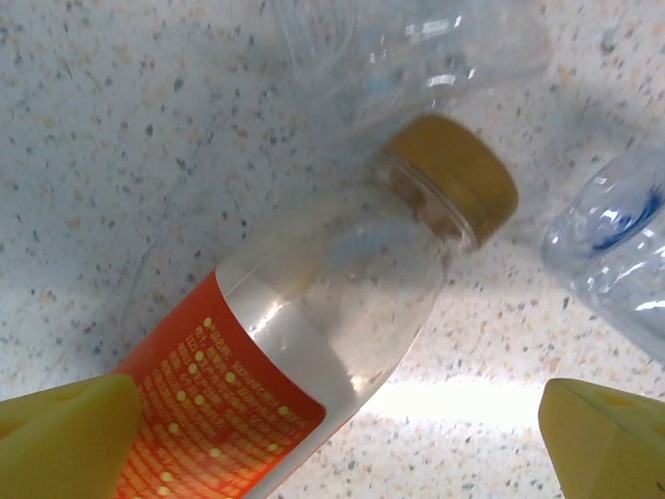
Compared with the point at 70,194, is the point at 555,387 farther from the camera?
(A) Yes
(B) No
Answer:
B
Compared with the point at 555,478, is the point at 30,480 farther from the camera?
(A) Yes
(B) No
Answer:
B
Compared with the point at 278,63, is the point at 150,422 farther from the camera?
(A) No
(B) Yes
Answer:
A
